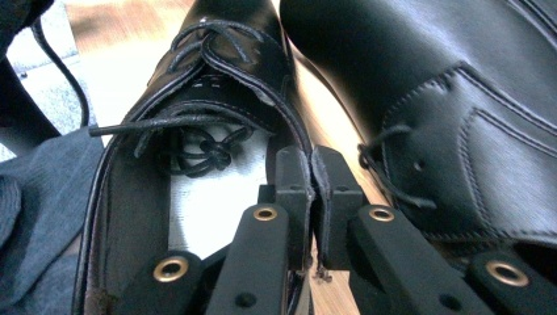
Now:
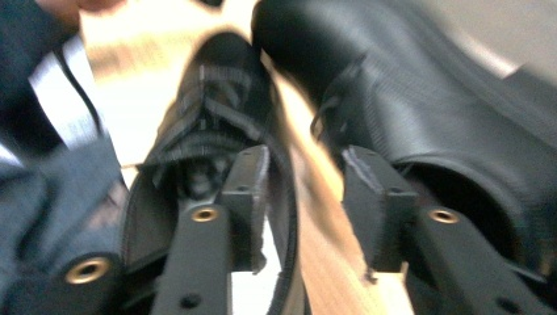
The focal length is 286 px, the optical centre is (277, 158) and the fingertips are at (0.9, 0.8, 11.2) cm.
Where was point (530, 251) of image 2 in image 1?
out of view
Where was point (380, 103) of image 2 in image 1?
[481, 142]
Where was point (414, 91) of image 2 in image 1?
[534, 133]
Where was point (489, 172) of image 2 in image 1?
out of view
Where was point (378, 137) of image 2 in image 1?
[477, 192]
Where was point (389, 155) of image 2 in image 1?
[496, 223]
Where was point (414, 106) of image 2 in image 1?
[535, 158]
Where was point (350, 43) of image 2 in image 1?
[433, 47]
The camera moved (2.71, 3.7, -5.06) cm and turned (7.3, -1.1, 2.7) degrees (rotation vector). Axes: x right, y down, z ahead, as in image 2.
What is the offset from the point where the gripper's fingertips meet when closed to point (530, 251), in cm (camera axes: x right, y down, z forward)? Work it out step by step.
Match in image 1: out of view, so can't triangulate
Depth ≈ 12.7 cm
Right of the camera = (x - centre x) · depth / focal length = (530 - 277) · 12.7 / 286 = 11.2 cm
Down from the camera = (y - centre y) · depth / focal length = (251 - 158) · 12.7 / 286 = 4.1 cm
From the fingertips = (right, down, depth) - fingertips = (11.2, 4.1, 12.7) - (0.9, 0.8, 11.2) = (10.3, 3.3, 1.5) cm
Is that point where the fingertips would close? no
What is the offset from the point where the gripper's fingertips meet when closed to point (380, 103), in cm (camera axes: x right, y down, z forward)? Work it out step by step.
Match in image 1: (481, 142)
Lens distortion: small
Without the rotation = (481, 142) rotated by (-7.3, 1.1, -2.7) degrees = (489, 169)
Shift in x = 489 - 380 = 109 px
Pixels from centre = 489 - 277 = 212 px
Depth = (focal length · move right - pixels from centre · move ahead) / shift = (286 · 2.71 - 212 · (-5.06)) / 109 = (775.06 - (-1072.72)) / 109 = 1847.78 / 109 = 17.0 cm
Right of the camera = (x - centre x) · depth / focal length = (380 - 277) · 17.0 / 286 = 6.1 cm
Down from the camera = (y - centre y) · depth / focal length = (103 - 158) · 17.0 / 286 = -3.3 cm
From the fingertips = (right, down, depth) - fingertips = (6.1, -3.3, 17.0) - (0.9, 0.8, 11.2) = (5.2, -4.1, 5.8) cm
Is that point where the fingertips would close? no
